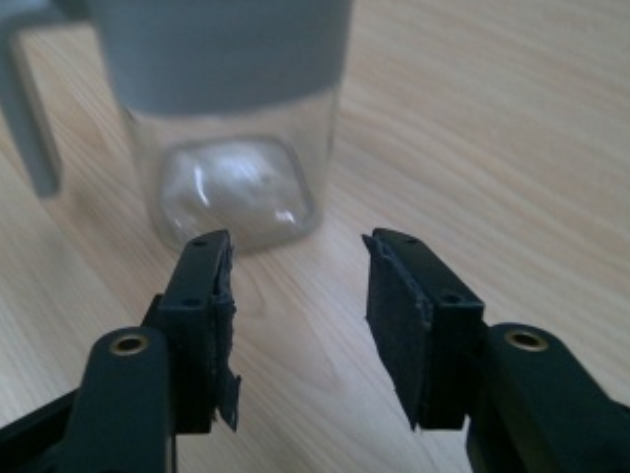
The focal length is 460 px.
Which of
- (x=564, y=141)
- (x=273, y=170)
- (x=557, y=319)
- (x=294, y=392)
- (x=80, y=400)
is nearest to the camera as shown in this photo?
(x=80, y=400)

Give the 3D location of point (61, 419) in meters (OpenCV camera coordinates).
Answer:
(-0.036, 0.026, 0.061)

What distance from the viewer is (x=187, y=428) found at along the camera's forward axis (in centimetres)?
7.4

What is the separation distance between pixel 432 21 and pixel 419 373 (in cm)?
29.8

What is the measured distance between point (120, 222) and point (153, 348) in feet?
0.443

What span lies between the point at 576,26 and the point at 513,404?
1.122ft

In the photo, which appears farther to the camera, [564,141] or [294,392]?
[564,141]

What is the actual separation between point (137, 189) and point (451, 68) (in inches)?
7.79

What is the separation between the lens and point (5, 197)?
18.8 centimetres

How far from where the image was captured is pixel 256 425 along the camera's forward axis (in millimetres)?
140

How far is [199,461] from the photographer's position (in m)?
0.132

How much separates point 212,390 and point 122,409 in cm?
2.2

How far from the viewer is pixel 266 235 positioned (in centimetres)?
18.7

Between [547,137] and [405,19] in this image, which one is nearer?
[547,137]

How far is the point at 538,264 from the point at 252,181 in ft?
0.406

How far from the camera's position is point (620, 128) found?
0.835 feet

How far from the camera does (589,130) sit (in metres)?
0.252

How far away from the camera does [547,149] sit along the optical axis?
240 millimetres

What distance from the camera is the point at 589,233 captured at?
0.206m

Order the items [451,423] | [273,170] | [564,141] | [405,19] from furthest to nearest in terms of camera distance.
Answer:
1. [405,19]
2. [564,141]
3. [273,170]
4. [451,423]

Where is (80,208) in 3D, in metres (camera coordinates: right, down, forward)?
(-0.103, -0.012, 0.188)

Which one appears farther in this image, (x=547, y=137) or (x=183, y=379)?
(x=547, y=137)

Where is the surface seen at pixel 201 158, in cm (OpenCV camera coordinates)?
(-5.4, -3.8, 21.3)
